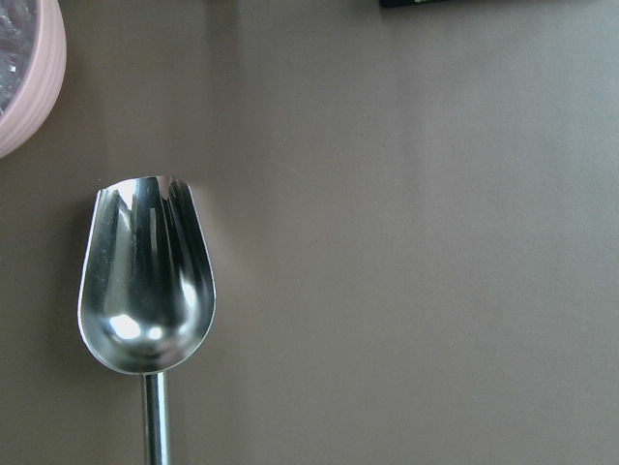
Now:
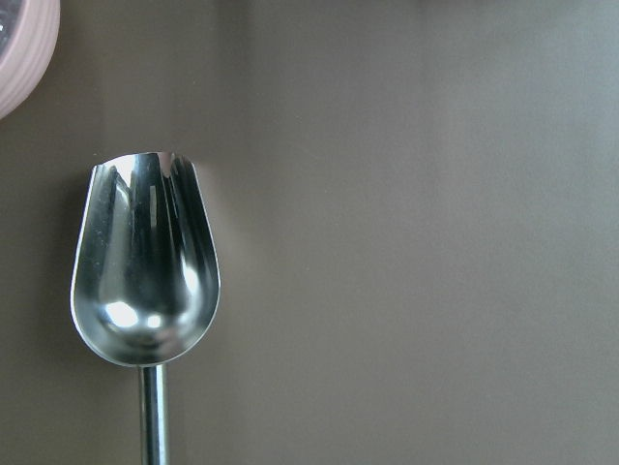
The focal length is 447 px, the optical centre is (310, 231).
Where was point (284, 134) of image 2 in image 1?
[273, 156]
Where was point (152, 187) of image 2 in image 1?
[152, 209]
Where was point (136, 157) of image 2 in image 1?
[137, 181]
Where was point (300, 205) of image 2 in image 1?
[289, 221]
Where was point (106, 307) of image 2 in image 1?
[111, 320]
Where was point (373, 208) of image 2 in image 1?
[358, 222]
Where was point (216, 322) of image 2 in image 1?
[212, 331]
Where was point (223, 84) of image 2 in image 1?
[216, 112]
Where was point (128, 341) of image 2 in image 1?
[131, 352]
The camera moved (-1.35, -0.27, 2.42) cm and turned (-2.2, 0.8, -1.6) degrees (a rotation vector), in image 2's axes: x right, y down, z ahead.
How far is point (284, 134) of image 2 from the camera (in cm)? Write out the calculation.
Match in image 1: (273, 156)
Lens distortion: small
Without the rotation = (273, 156) rotated by (2.2, -0.8, 1.6) degrees = (269, 137)
Shift in x = 269 - 284 = -15 px
Pixels from centre = 269 - 310 = -41 px
Depth = (focal length × move right - pixels from centre × move ahead) / shift = (447 × (-1.35) - (-41) × 2.42) / (-15) = (-603.45 - (-99.22)) / (-15) = -504.23 / (-15) = 33.6 cm
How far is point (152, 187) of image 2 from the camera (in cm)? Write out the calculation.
Match in image 1: (152, 209)
Lens distortion: small
Without the rotation = (152, 209) rotated by (2.2, -0.8, 1.6) degrees = (145, 187)
Shift in x = 145 - 152 = -7 px, too small to triangulate
Depth ≈ 31.6 cm
